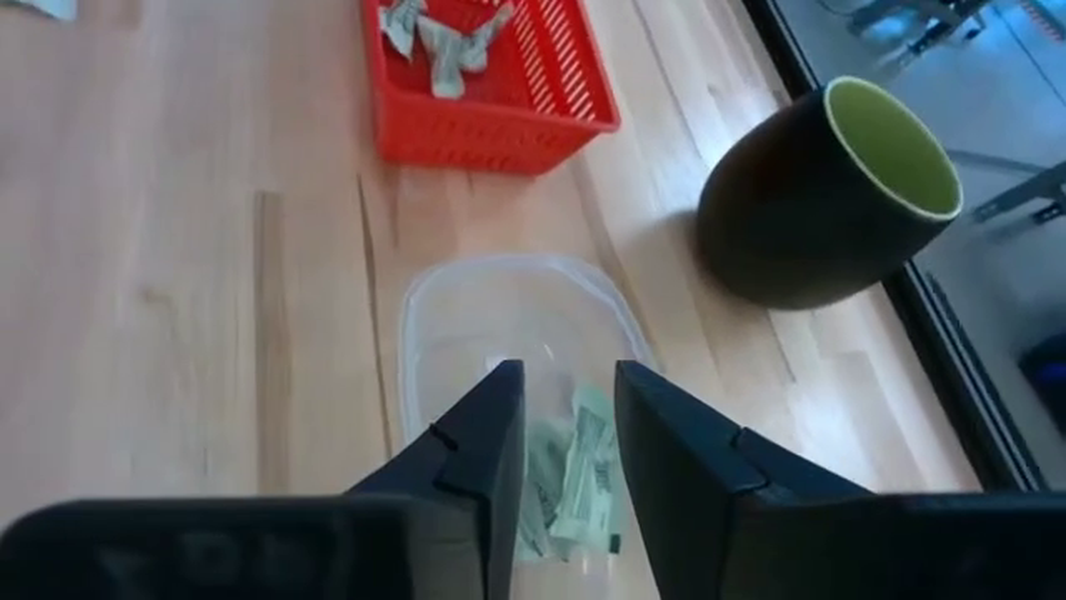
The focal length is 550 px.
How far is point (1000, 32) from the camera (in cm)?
361.0
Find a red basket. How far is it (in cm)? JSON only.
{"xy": [545, 49], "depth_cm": 30.2}
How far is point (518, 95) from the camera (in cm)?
31.3
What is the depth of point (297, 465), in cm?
19.0
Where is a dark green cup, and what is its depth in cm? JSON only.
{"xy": [830, 197], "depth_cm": 23.9}
